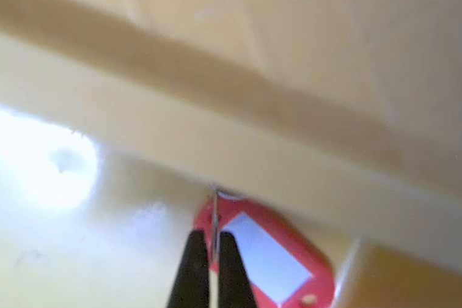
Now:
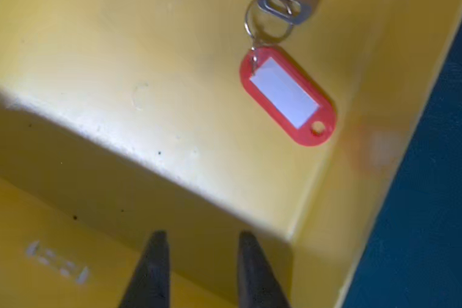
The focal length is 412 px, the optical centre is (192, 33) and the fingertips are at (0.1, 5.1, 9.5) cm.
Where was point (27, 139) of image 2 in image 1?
out of view
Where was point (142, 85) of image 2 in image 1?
[30, 255]
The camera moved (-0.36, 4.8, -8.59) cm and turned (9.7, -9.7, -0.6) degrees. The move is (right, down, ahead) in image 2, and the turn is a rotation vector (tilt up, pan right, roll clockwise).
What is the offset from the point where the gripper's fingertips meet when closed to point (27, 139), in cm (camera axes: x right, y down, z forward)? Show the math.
Same point in image 1: out of view, so can't triangulate
Depth ≈ 20.3 cm
Right of the camera ≈ -8.2 cm
Down from the camera ≈ 4.9 cm
Offset = (right, down, depth) − fingertips = (-8.2, 4.9, 20.3) − (0.1, 5.1, 9.5) = (-8.3, -0.2, 10.8) cm
Between the fingers? no
